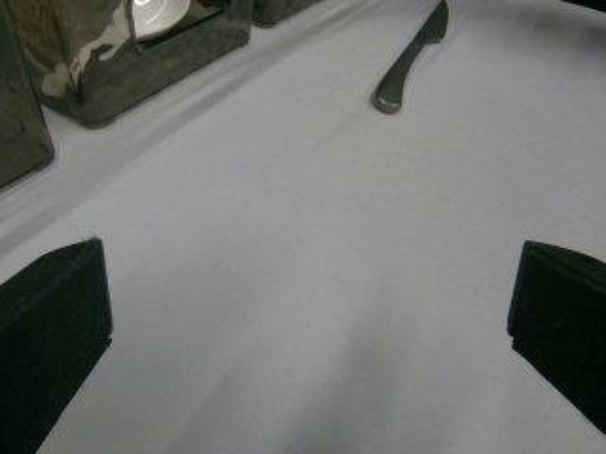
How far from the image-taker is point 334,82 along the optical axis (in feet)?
0.911

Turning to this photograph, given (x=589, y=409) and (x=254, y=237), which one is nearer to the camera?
(x=589, y=409)

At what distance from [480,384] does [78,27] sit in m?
0.216

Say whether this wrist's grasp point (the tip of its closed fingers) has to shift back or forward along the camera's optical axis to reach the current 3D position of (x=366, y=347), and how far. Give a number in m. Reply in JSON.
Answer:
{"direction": "forward", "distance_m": 0.038}

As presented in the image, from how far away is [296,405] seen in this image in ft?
0.434

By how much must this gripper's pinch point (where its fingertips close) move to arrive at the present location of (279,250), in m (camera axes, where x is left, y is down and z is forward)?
(0.012, 0.004, 0.061)

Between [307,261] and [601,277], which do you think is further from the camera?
[307,261]

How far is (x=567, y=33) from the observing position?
1.327 feet

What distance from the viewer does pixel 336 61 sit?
29.9 centimetres

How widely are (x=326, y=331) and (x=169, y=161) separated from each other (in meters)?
0.115

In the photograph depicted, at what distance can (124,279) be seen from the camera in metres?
0.153

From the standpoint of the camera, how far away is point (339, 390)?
138mm

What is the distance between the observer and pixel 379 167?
223 mm

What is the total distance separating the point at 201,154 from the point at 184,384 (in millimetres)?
119

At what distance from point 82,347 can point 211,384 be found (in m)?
0.067

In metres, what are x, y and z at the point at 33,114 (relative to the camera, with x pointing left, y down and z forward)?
(0.117, -0.049, 0.167)

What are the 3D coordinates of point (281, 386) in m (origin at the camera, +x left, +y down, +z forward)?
(0.007, 0.053, 0.136)

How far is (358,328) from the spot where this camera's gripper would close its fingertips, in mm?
56

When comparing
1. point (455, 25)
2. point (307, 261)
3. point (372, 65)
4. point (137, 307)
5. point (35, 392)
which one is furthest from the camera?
point (455, 25)

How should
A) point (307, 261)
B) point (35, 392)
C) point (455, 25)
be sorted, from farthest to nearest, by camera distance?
point (455, 25), point (307, 261), point (35, 392)

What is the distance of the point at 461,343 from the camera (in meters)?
0.158

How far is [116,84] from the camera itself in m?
0.203

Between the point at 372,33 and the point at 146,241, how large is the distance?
0.889ft

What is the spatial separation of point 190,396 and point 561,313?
105 mm

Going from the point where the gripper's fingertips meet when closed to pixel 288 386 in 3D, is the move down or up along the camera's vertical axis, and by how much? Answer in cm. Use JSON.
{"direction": "down", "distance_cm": 4.7}

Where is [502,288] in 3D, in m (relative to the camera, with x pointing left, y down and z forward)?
(-0.084, 0.026, 0.180)

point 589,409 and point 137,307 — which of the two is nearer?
point 589,409
